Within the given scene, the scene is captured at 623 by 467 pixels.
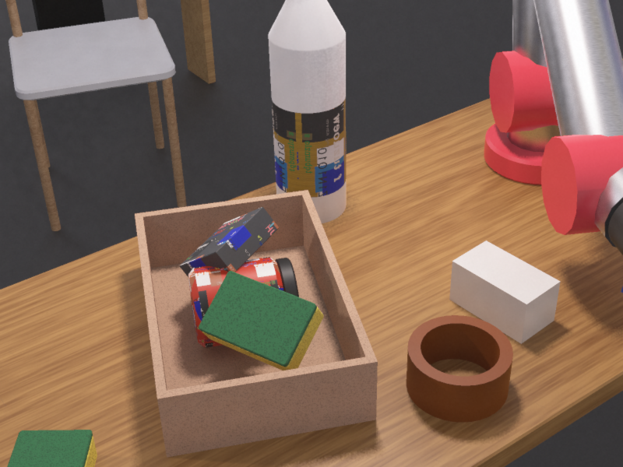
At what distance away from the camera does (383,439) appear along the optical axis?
0.893 meters

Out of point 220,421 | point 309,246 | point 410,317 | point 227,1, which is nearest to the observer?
point 220,421

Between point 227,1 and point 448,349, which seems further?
point 227,1

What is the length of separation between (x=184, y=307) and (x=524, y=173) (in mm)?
482

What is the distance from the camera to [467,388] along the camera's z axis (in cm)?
88.3

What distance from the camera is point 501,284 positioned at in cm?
99.4

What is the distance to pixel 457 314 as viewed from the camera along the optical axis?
3.408ft

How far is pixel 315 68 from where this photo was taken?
106.6 cm

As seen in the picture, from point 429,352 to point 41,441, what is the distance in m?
0.382

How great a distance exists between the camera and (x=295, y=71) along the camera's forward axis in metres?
1.068

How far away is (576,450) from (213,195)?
1381 mm

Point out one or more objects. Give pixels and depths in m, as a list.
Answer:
- sponge [262, 321]: 0.899 m
- box [233, 242]: 0.972 m

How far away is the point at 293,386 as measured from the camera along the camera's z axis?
0.866 metres

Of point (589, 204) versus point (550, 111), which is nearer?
point (589, 204)

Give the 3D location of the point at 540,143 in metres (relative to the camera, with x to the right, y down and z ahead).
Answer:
(0.297, -0.117, 1.241)

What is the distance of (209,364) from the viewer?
978 mm

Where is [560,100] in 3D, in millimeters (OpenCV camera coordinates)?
(272, -146, 1044)

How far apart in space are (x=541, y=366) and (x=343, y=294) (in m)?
0.215
